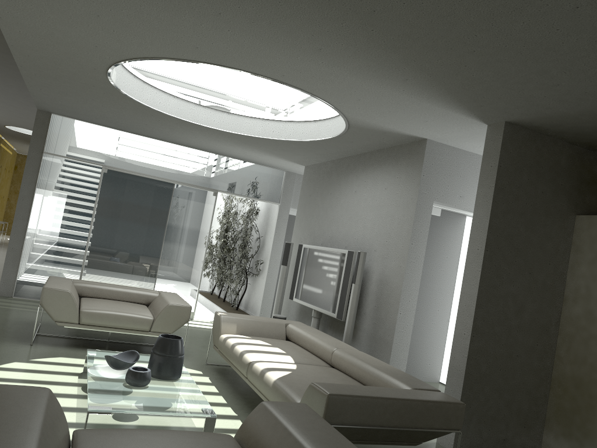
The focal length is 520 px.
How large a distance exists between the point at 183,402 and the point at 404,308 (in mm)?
2484

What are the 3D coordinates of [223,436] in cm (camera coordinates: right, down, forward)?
(-35, 100, 244)

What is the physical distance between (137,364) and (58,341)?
159 cm

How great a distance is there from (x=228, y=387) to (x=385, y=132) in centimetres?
292

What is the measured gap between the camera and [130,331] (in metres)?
5.32

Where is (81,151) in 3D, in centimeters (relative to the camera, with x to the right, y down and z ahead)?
(-322, -107, 766)

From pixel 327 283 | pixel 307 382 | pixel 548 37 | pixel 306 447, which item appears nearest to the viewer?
pixel 306 447

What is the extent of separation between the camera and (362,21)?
2969 mm

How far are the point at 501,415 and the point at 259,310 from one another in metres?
5.10

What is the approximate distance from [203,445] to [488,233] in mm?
2898

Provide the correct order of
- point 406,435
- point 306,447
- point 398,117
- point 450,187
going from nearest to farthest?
1. point 306,447
2. point 406,435
3. point 398,117
4. point 450,187

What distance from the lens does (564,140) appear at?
177 inches

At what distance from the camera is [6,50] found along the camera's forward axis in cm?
691

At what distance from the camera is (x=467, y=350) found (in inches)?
163

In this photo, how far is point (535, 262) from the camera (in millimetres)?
4397

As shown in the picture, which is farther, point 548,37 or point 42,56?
point 42,56

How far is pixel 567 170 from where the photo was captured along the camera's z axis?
4.52 m

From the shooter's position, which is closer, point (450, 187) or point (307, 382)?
point (307, 382)

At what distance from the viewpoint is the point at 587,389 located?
13.7ft

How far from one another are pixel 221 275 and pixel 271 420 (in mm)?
7674

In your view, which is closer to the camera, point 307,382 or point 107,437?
point 107,437

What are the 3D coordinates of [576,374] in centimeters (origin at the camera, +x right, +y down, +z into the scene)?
(230, 125, 428)

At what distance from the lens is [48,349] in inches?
196
